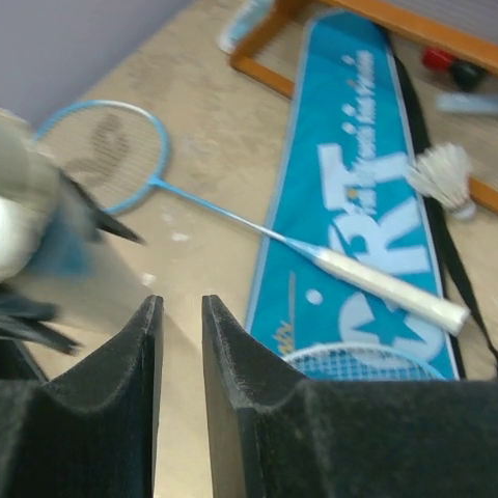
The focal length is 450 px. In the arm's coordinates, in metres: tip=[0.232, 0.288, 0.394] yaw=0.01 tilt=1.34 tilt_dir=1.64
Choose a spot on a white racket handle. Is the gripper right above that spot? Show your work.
White racket handle: at (445, 313)
Spot straight below the gripper: (273, 416)
Offset right in the picture ~ 0.183 m
Offset up in the picture ~ 0.090 m
Picture right, in the arm's axes = (cos(yaw), sin(yaw)) = (cos(0.01), sin(0.01)) = (1.000, 0.010)
Picture up, in the arm's axes = (-sin(yaw), cos(yaw)) = (-0.010, 1.000)
Move = offset right * picture right + offset up * picture up = 0.183 * (1.000, 0.010) + 0.090 * (-0.010, 1.000) = (0.182, 0.092) m
Goal = tip + move = (0.232, 0.288) + (0.182, 0.092) = (0.414, 0.380) m
Length of the move = sqrt(0.182**2 + 0.092**2) = 0.204 m
Lined up (within 0.02 m)? 0.204 >= 0.02, so no
